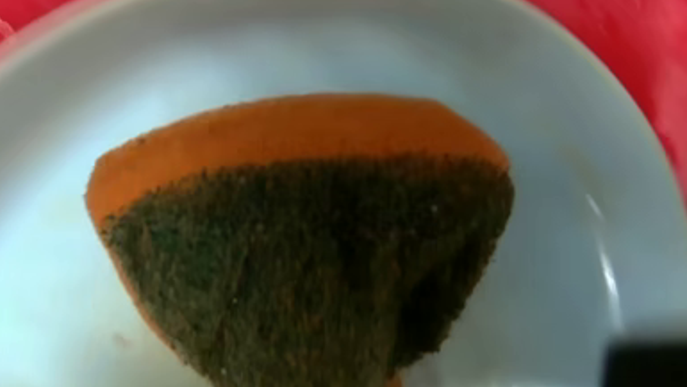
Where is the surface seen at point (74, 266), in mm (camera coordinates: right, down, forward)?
(-50, 14, 106)

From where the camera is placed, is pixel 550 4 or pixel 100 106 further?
pixel 550 4

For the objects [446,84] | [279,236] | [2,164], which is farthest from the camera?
[446,84]

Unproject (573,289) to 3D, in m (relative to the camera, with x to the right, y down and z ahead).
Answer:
(0.059, 0.025, 0.148)

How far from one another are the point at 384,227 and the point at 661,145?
11.6cm

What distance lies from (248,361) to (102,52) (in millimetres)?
62

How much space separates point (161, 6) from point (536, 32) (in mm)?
84

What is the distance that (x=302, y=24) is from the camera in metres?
0.116

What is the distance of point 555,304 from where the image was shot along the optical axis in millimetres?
146

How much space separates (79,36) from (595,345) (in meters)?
0.140

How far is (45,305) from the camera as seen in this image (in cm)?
10.5

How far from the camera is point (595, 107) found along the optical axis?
148 millimetres

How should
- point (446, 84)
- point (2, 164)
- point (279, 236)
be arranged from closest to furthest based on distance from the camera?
point (279, 236) → point (2, 164) → point (446, 84)

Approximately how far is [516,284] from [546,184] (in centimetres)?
2.5

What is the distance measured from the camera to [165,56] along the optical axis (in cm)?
10.6

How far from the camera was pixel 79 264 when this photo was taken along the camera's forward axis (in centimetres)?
10.6

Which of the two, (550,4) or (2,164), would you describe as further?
(550,4)

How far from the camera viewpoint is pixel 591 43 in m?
0.147

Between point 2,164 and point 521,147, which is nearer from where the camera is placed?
point 2,164

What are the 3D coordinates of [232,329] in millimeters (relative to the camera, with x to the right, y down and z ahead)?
(-15, 18, 77)

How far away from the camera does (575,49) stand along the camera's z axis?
0.144 metres

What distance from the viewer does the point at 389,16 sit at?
124 millimetres
